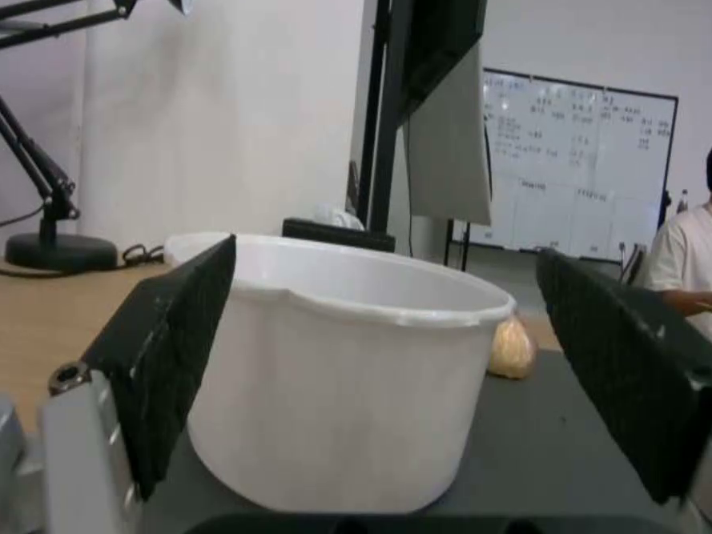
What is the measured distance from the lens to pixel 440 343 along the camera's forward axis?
188 millimetres

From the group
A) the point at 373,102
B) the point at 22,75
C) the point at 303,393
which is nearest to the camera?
the point at 303,393

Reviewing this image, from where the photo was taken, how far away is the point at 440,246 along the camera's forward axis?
2.967m

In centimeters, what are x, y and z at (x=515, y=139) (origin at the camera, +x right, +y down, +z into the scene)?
(114.5, -68.8, 278.2)

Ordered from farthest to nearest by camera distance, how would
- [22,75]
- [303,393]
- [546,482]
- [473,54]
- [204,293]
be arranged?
[473,54]
[22,75]
[546,482]
[303,393]
[204,293]

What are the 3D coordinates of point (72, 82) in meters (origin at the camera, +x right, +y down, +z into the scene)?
(-0.539, -0.264, 0.725)

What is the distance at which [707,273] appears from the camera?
1.798 metres

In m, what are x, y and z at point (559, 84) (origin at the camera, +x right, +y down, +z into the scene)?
(1.453, -0.979, 2.753)

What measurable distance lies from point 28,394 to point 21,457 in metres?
0.264

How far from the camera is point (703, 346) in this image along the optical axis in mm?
80

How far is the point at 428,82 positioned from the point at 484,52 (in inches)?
82.65

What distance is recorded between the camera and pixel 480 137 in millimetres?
1695

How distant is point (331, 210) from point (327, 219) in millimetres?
15

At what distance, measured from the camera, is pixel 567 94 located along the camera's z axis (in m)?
2.762

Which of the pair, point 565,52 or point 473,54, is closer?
point 473,54

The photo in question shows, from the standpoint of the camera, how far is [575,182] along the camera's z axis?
9.313ft

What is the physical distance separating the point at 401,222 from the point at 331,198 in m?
2.211

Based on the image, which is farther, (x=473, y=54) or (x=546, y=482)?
(x=473, y=54)

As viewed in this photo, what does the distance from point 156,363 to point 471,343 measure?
157 millimetres

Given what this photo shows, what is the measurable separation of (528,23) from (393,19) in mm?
2349

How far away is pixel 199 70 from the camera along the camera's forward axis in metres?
0.772

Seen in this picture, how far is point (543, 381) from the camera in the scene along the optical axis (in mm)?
450

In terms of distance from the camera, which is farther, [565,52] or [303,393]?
[565,52]
